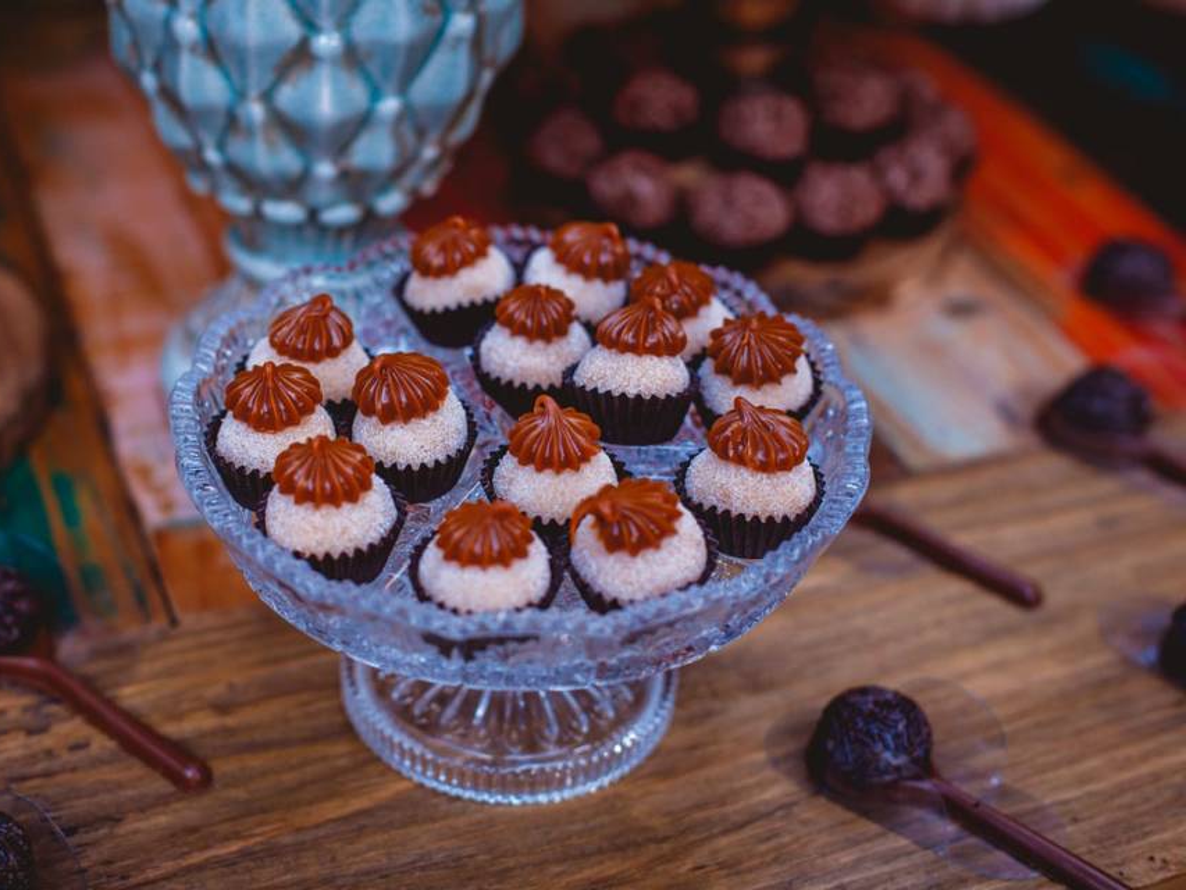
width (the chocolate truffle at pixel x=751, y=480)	4.0 cm
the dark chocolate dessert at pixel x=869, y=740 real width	2.9 cm
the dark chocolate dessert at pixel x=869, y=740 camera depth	63.1 cm
